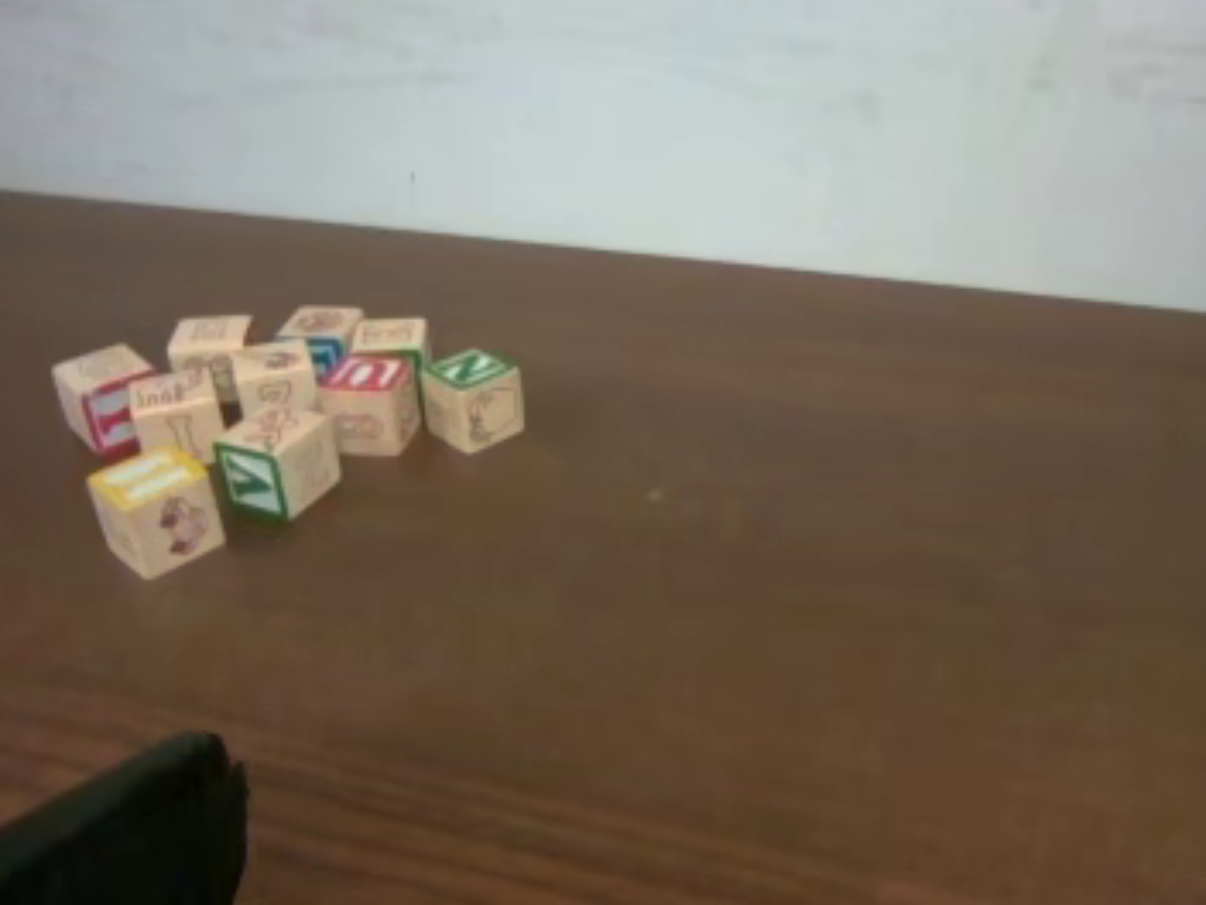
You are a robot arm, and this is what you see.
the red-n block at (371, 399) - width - 37mm.
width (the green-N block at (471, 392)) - 40mm.
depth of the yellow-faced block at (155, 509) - 380mm.
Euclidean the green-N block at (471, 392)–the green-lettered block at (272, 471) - 81mm.
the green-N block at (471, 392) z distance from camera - 452mm.
